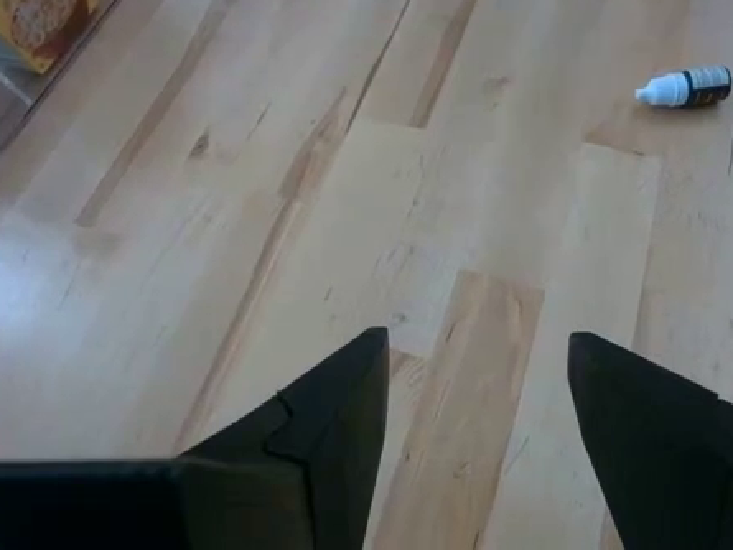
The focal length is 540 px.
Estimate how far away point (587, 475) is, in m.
0.222
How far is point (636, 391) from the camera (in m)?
0.078
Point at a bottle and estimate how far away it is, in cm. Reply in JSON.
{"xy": [695, 88], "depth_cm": 28.5}
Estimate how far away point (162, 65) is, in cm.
35.0
